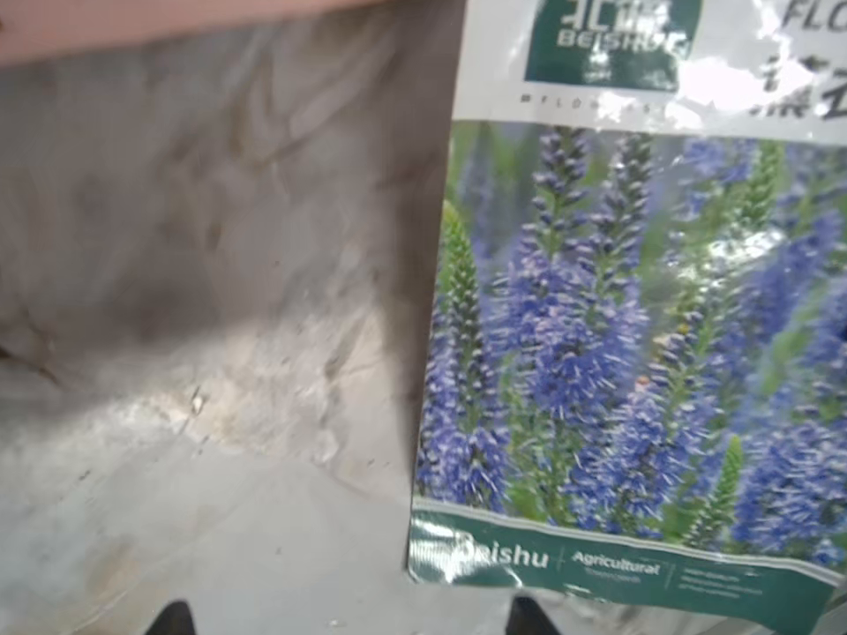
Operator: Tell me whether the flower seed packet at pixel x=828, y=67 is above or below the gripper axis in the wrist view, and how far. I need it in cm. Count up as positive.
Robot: 8
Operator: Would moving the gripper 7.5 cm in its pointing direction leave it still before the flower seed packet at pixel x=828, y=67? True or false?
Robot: false
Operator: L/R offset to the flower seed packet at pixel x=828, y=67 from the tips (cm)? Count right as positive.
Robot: 7
